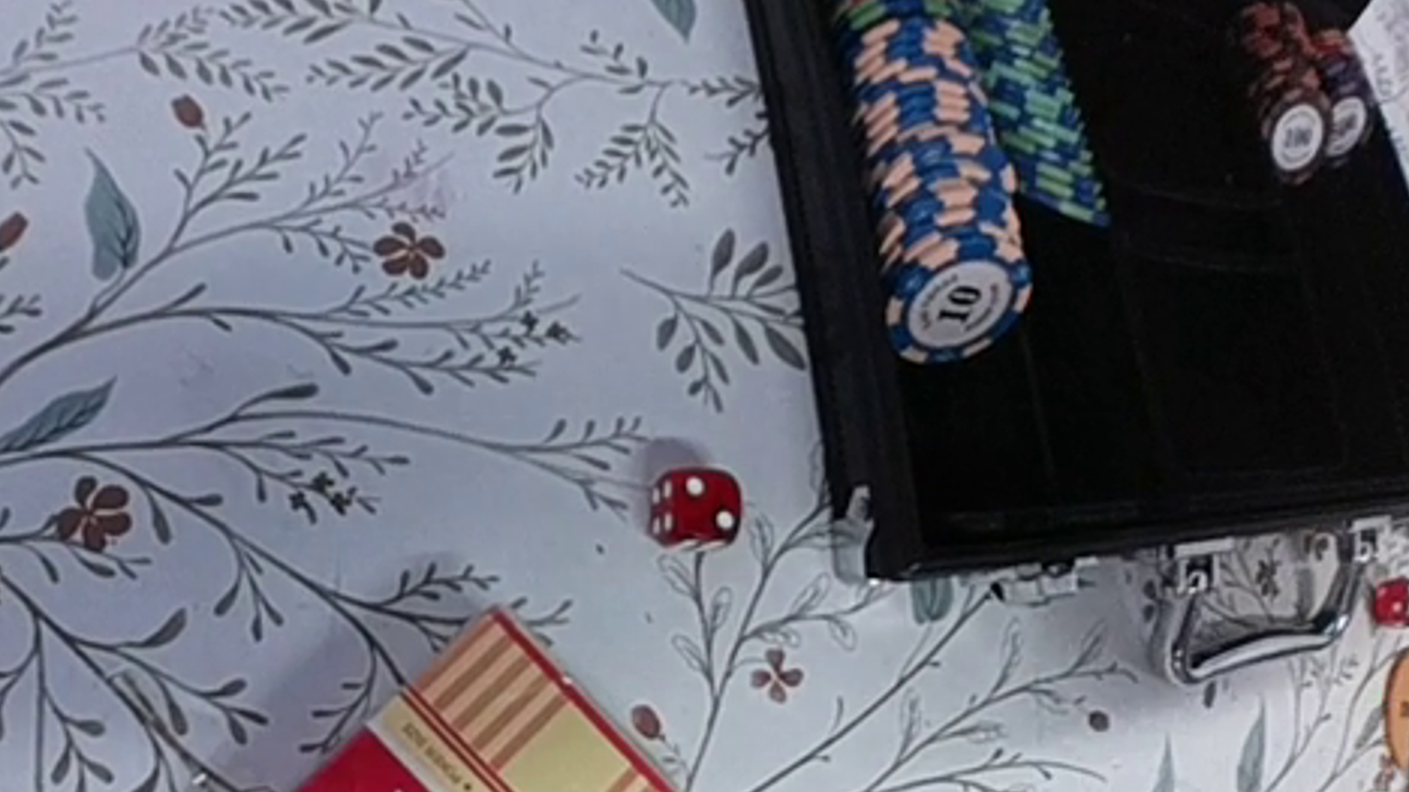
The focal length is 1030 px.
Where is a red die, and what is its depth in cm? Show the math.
Pixel: (693, 507)
Endpoints: (651, 505), (742, 505)
Span in pixels = 742 - 651 = 91 px
True span ≈ 2.0 cm
Depth = focal length × true span / span in pixels = 1030 × 2.0 / 91 = 22.6 cm
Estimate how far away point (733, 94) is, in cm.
26.4
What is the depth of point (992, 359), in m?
0.249
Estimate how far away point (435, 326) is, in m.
0.226
